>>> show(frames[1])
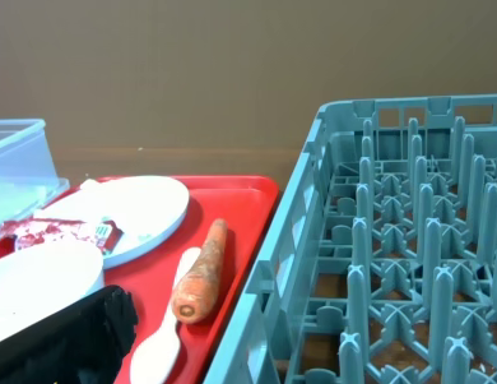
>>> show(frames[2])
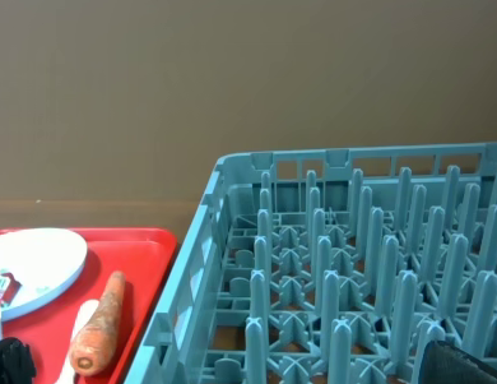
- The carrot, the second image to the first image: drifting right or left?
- right
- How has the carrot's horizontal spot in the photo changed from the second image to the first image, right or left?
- right
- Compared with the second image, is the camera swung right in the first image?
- no
